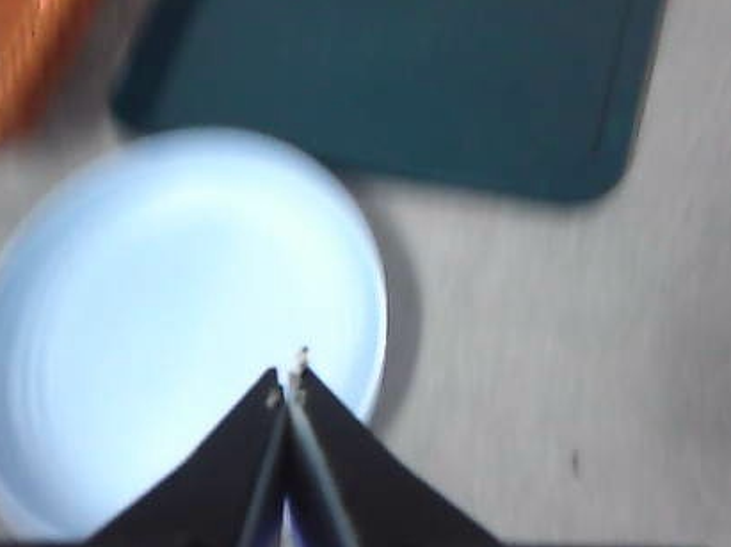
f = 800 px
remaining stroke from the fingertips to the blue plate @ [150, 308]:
24.8 centimetres
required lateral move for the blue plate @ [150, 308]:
left
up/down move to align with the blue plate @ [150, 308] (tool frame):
down by 10.4 centimetres
